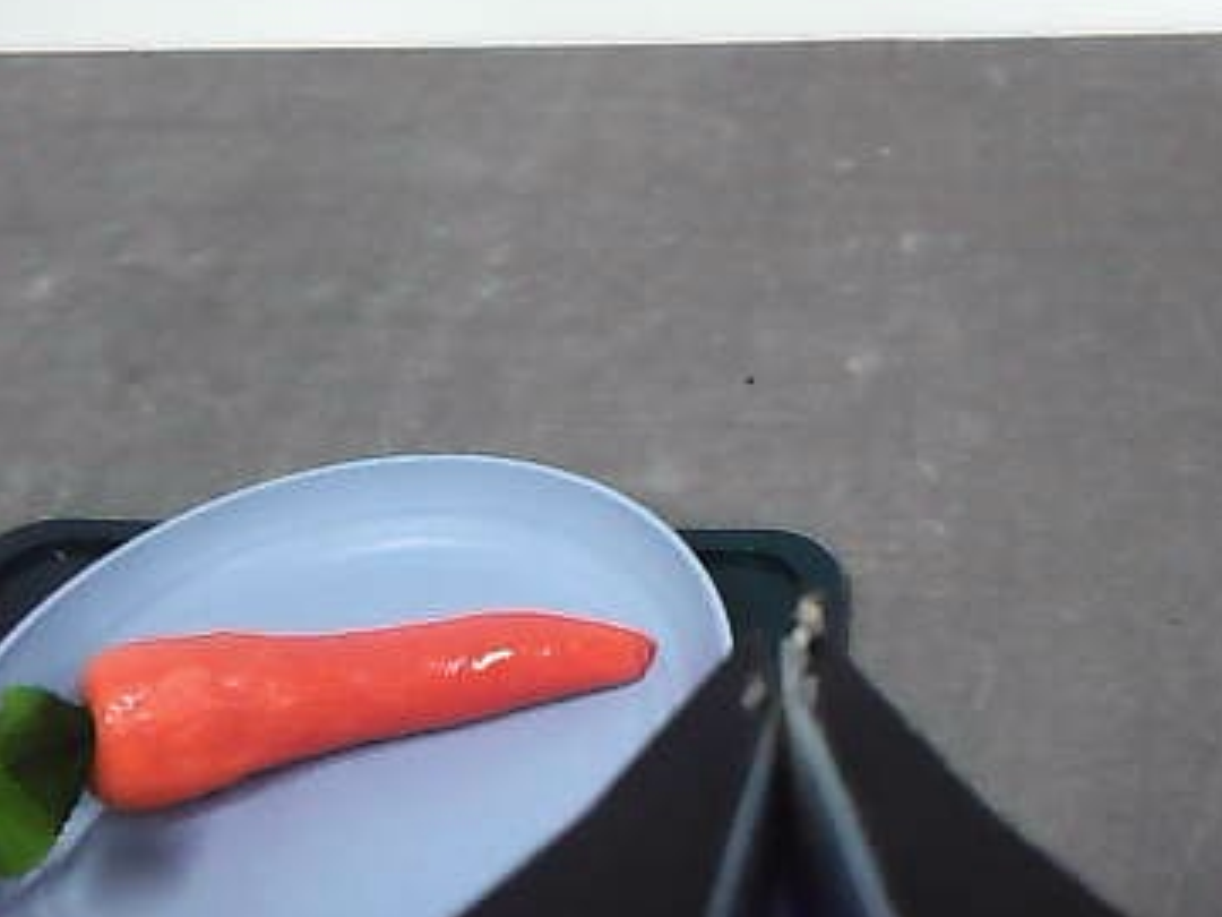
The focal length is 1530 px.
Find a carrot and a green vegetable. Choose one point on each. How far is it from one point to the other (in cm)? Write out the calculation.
Carrot: at (198, 708), depth ≈ 36.8 cm
Green vegetable: at (18, 755), depth ≈ 35.4 cm
Difference in the image plane ≈ 3.7 cm
Depth difference = 36.8 − 35.4 = 1.4 cm
Distance = √(difference in the image plane² + depth difference²) = √(3.7² + 1.4²) = 4.0 cm
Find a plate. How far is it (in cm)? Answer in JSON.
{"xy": [327, 860], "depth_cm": 36.9}
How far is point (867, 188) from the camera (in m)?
0.644
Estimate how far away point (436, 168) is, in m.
0.675
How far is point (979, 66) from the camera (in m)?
0.738
